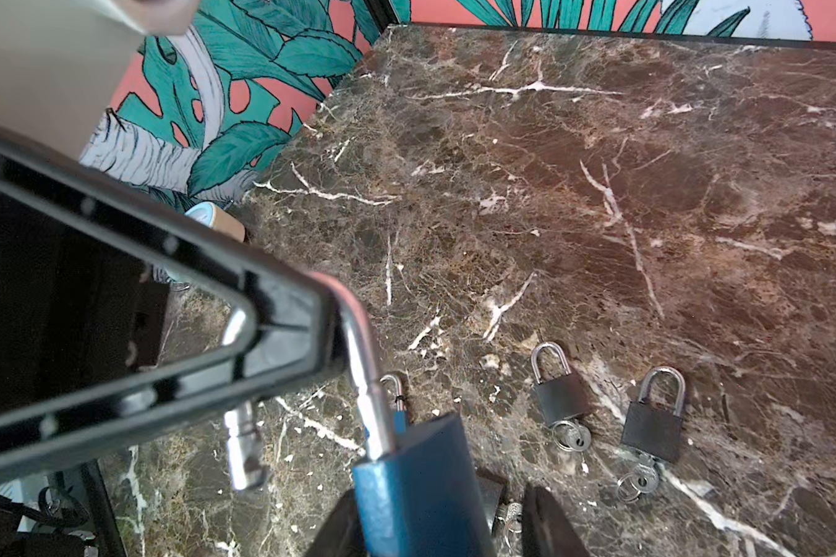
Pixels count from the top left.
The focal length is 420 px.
Looking at this frame, how far are the fingertips from the black padlock near (653, 426)?
8.8 in
